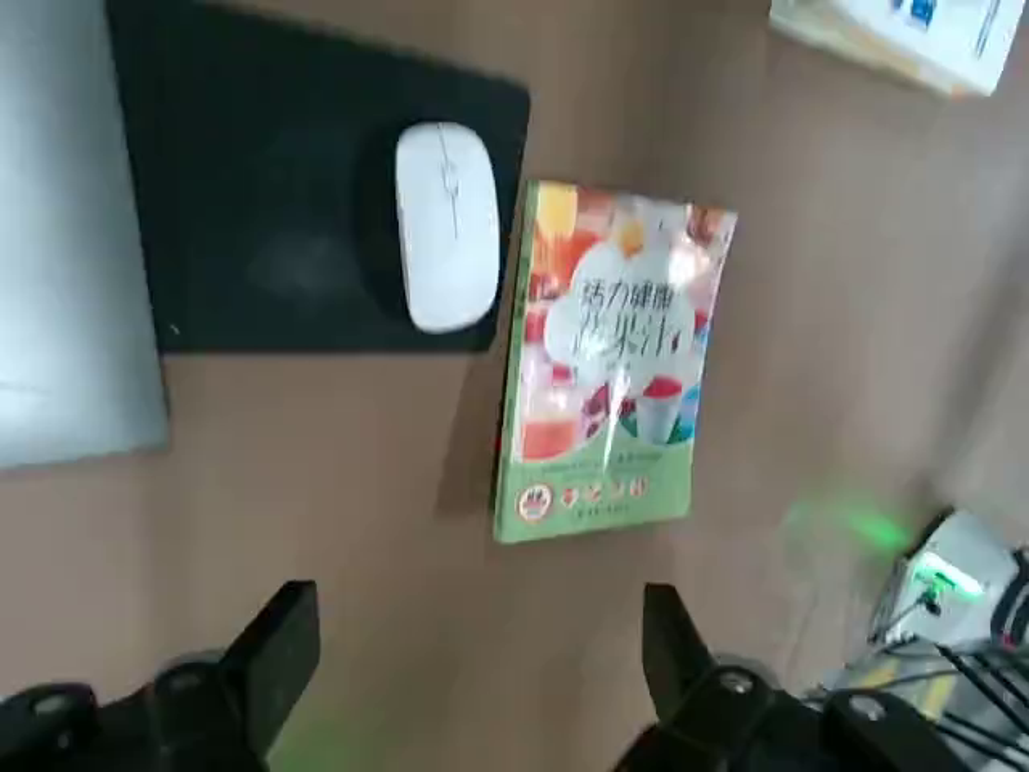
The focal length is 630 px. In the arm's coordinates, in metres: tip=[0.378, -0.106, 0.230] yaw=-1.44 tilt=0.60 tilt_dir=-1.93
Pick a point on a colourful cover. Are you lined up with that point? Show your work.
Colourful cover: pixel (619, 272)
Going straight down, the gripper lands at: (289, 349)
Error right in the picture ≈ 0.221 m
Error up in the picture ≈ 0.018 m
Picture right, in the arm's axes = (cos(yaw), sin(yaw)) = (cos(-1.44), sin(-1.44)) = (0.130, -0.991)
Picture up, in the arm's axes = (-sin(yaw), cos(yaw)) = (0.991, 0.130)
Move = error right * picture right + error up * picture up = 0.221 * (0.130, -0.991) + 0.018 * (0.991, 0.130) = (0.047, -0.217) m
Target = tip + move = (0.378, -0.106) + (0.047, -0.217) = (0.425, -0.323) m
Distance to move = sqrt(0.047^2 + (-0.217)^2) = 0.222 m
Lined up (within 0.02 m)? 0.222 >= 0.02, so no
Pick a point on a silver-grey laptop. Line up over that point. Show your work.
Silver-grey laptop: pixel (81, 370)
Going straight down, the gripper lands at: (289, 349)
Error right in the picture ≈ -0.095 m
Error up in the picture ≈ 0.009 m (as if seen from straight overhead; perspective puts the point's pixel below the landing spot)
Picture right, in the arm's axes = (cos(yaw), sin(yaw)) = (cos(-1.44), sin(-1.44)) = (0.130, -0.991)
Picture up, in the arm's axes = (-sin(yaw), cos(yaw)) = (0.991, 0.130)
Move = error right * picture right + error up * picture up = -0.095 * (0.130, -0.991) + 0.009 * (0.991, 0.130) = (-0.003, 0.095) m
Target = tip + move = (0.378, -0.106) + (-0.003, 0.095) = (0.375, -0.011) m
Distance to move = sqrt((-0.003)^2 + 0.095^2) = 0.095 m
Already lined up (within 0.02 m)? 0.095 >= 0.02, so no
